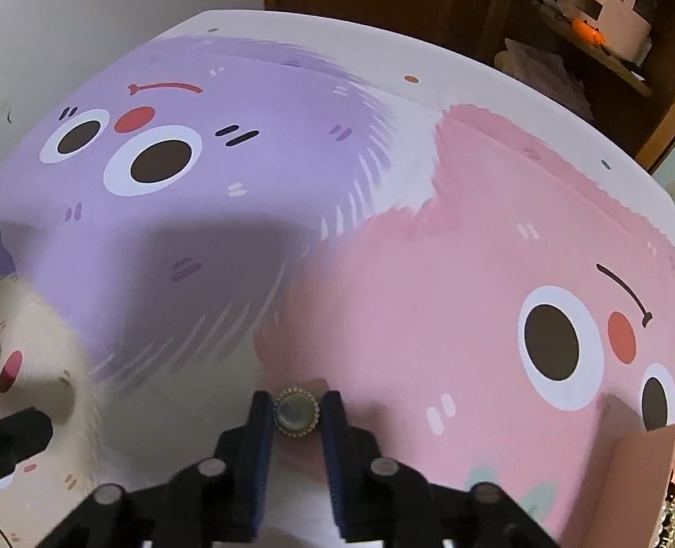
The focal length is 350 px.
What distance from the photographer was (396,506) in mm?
62

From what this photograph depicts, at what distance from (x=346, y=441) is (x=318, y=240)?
0.321 ft

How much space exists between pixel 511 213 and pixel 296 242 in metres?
0.13

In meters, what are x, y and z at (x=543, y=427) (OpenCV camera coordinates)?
(0.100, 0.068, 0.129)

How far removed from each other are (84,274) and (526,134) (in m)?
0.33

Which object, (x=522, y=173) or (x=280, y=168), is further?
(x=522, y=173)

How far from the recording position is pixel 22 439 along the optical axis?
2.75 inches

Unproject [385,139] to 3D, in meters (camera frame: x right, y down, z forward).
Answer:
(0.032, -0.087, 0.208)

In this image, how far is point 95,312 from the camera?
132 mm

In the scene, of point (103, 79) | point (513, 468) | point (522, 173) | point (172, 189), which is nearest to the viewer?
point (513, 468)

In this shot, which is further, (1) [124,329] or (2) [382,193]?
(2) [382,193]

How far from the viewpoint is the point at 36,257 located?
0.469 ft

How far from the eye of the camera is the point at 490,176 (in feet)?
0.67

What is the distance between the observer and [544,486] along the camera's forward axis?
0.12 metres

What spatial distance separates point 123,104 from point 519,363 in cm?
32.7

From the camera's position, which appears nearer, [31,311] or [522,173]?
[31,311]

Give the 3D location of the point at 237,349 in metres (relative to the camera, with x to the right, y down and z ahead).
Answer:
(-0.040, 0.031, 0.133)

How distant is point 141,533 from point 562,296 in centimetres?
21.5

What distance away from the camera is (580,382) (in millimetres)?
142

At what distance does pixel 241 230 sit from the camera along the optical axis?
0.16m

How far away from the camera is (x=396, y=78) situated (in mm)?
256

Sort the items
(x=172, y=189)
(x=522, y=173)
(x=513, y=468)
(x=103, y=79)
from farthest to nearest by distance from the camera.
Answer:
(x=103, y=79) > (x=522, y=173) > (x=172, y=189) > (x=513, y=468)

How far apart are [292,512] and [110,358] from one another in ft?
0.33
